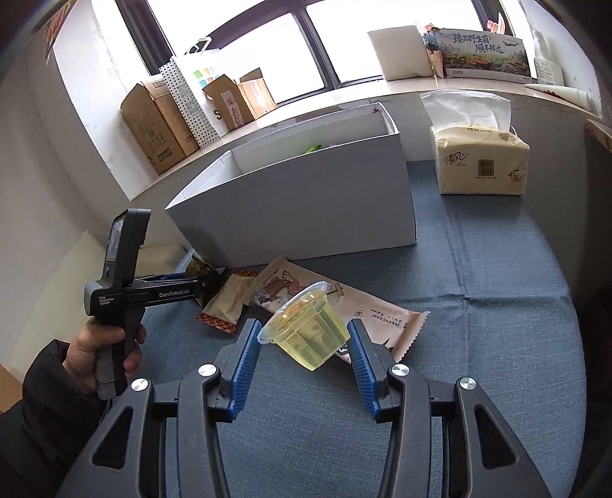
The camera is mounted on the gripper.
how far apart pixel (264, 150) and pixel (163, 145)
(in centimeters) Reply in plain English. The distance separating pixel (264, 150) and pixel (163, 145) is roughly 62.3 centimetres.
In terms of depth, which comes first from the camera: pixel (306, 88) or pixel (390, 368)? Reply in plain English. Of pixel (306, 88) and pixel (390, 368), the camera is closer to pixel (390, 368).
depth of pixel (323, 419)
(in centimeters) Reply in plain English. From the viewpoint of this photo, pixel (323, 419) is 14.6 centimetres away.
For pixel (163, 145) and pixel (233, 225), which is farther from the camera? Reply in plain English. Between pixel (163, 145) and pixel (233, 225), the object deeper in the scene is pixel (163, 145).
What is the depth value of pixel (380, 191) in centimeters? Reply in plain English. Looking through the camera, pixel (380, 191) is about 19.5 centimetres away.
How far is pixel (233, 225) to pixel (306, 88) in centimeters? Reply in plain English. The vector from pixel (233, 225) to pixel (306, 88) has a length of 85.9 centimetres.
